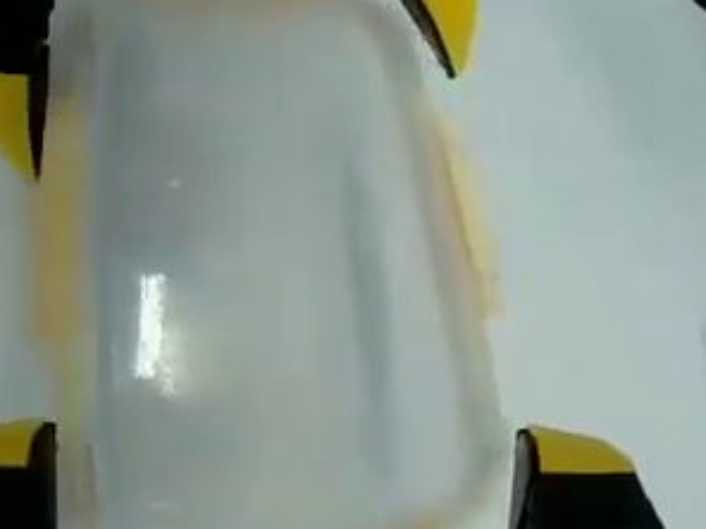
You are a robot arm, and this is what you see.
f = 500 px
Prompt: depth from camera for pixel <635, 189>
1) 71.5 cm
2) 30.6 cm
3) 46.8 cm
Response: 2)

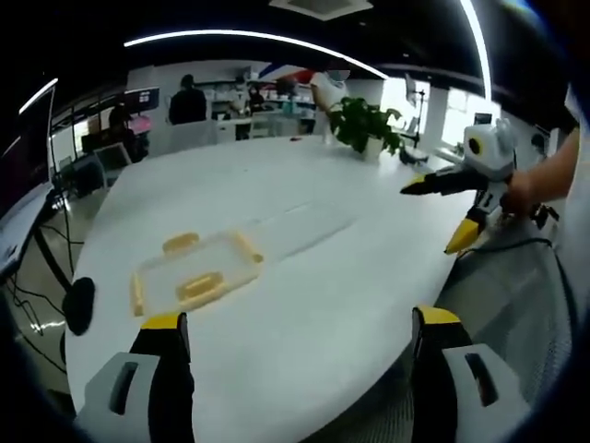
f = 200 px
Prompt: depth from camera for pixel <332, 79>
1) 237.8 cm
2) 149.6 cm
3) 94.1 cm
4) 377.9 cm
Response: 2)

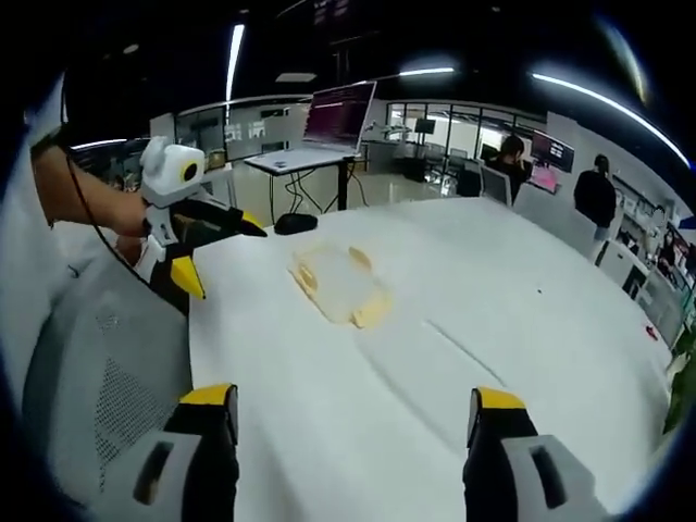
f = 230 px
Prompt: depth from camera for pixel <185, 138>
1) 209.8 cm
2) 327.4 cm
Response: 2)

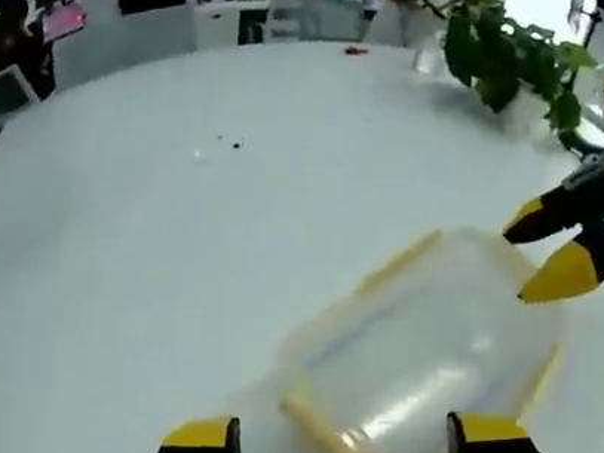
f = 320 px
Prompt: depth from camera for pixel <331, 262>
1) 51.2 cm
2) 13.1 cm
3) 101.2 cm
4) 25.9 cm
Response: 4)

